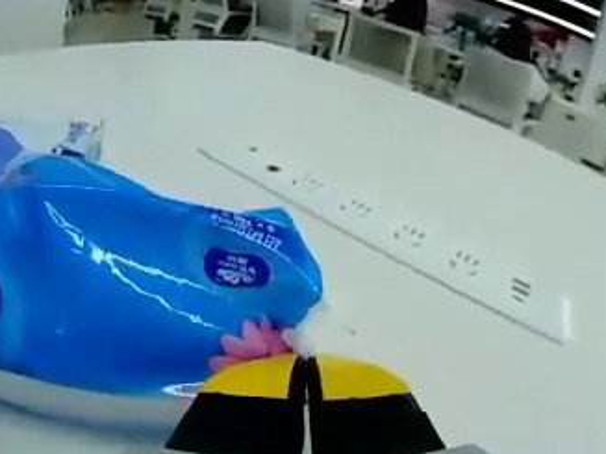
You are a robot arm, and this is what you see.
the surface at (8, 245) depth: 101 millimeters
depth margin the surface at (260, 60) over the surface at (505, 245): 438 millimeters
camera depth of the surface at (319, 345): 173 millimeters
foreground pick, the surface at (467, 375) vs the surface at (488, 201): the surface at (467, 375)
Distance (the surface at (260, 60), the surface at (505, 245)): 615 millimeters
